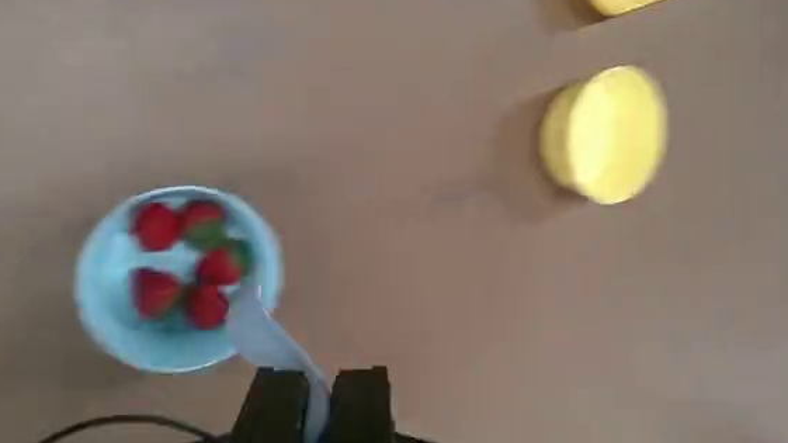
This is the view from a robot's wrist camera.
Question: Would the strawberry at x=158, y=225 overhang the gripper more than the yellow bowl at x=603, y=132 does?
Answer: No.

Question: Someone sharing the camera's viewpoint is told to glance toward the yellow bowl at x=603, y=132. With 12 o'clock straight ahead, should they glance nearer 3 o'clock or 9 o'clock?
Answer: 3 o'clock.

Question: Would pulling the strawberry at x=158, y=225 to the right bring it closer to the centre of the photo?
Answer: Yes.

